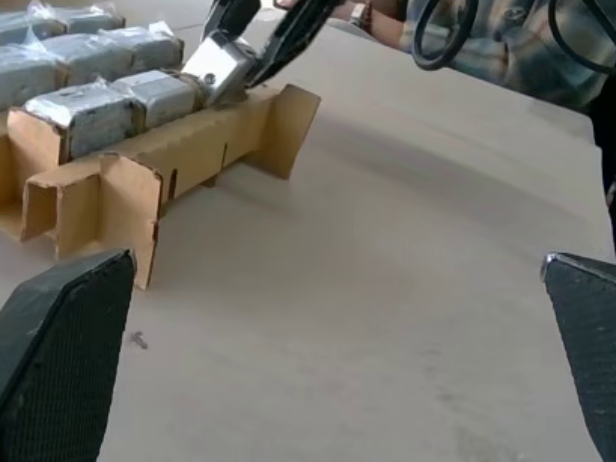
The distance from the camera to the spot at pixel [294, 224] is 11.7 inches.
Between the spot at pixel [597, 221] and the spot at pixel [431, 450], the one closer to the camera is the spot at pixel [431, 450].
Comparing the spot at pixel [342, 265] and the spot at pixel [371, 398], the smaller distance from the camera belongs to the spot at pixel [371, 398].
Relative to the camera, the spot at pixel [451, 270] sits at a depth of 11.8 inches.
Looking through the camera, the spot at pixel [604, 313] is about 3.3 inches away.
